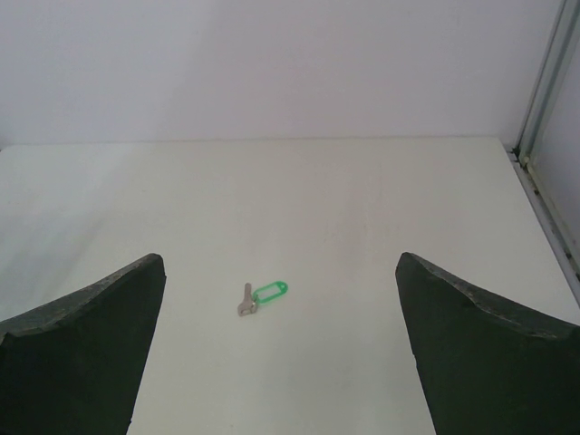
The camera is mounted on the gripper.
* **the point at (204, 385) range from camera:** 423 mm
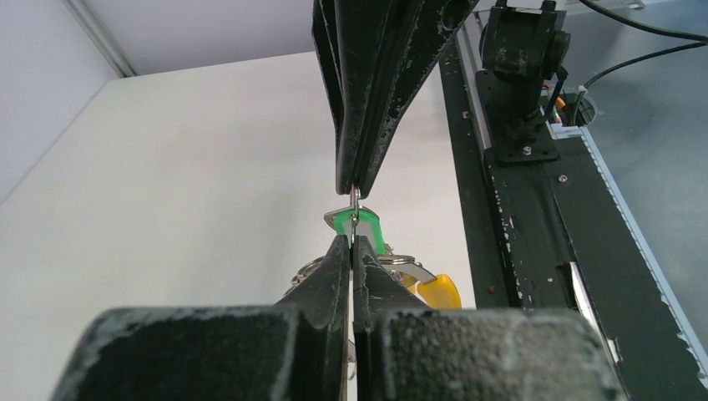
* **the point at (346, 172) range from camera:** 143 mm
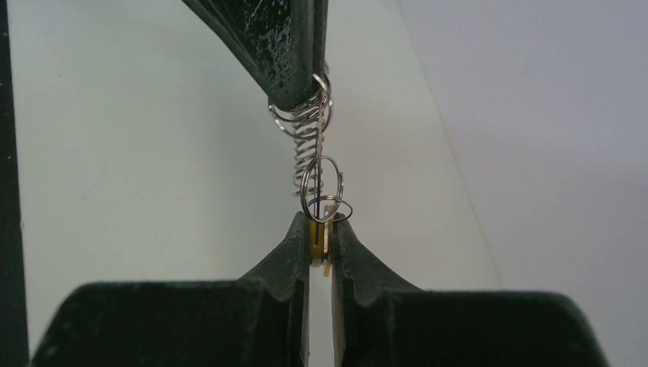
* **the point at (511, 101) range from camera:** 617 mm
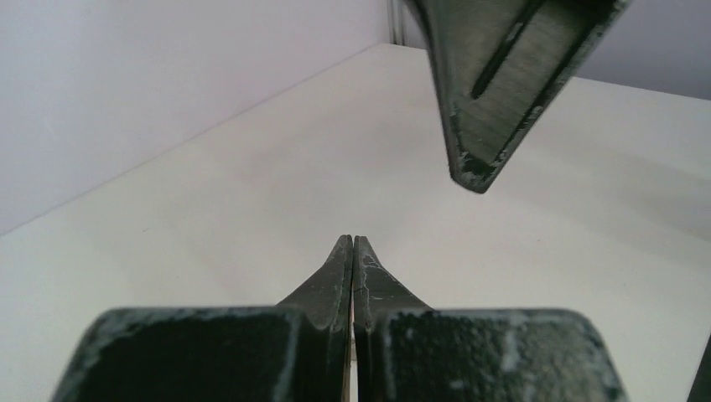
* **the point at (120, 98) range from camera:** 543 mm
